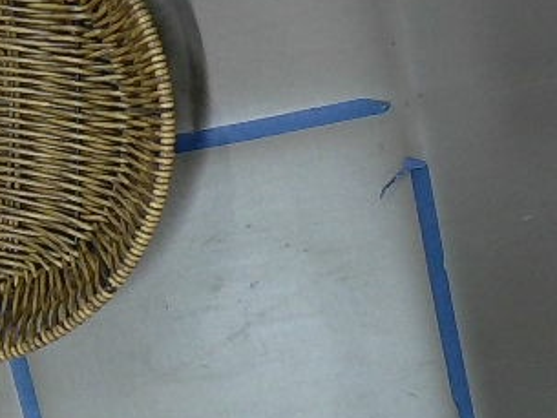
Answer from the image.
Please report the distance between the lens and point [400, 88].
17.3 in
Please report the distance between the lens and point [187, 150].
18.2 in
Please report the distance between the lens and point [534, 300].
17.4 in
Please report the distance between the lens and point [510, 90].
16.9 in
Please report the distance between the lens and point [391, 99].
17.3 in
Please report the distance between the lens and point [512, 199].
17.2 in
